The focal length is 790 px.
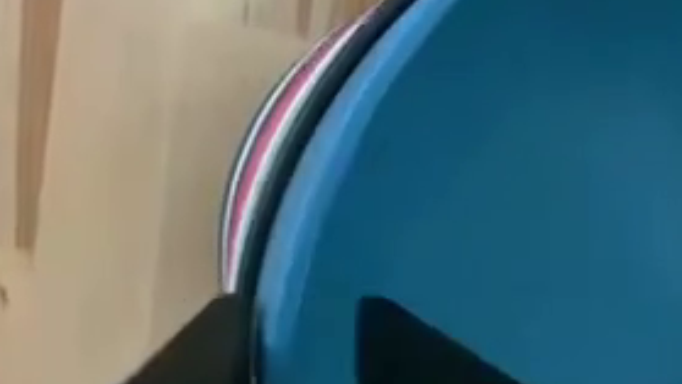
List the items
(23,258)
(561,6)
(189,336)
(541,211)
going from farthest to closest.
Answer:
(23,258), (541,211), (561,6), (189,336)

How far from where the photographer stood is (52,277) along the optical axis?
0.278 meters

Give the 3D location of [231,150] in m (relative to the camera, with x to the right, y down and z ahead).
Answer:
(-0.042, -0.015, 0.293)

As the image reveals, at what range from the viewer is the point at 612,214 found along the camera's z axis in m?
0.166

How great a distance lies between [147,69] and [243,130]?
0.137 ft

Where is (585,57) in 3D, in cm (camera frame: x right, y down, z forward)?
(4.4, -2.4, 15.0)

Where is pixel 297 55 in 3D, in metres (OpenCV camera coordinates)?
(-0.017, -0.051, 0.299)

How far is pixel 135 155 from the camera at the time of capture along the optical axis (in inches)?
11.21

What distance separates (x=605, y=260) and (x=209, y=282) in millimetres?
163

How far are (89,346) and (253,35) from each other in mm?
130

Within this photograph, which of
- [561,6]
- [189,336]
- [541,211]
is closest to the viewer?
[189,336]

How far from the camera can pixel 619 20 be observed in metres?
0.147

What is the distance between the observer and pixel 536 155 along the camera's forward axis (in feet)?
0.513

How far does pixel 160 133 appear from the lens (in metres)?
0.287

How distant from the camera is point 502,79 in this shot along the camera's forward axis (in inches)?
5.68

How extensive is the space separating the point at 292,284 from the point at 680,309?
0.110 metres

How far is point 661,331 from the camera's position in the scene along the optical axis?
173 mm

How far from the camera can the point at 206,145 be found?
291 millimetres

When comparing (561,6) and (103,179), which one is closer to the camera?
(561,6)

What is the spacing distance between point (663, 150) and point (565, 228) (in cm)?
2.5

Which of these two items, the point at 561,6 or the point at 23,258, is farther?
the point at 23,258

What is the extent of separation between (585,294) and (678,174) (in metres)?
0.031
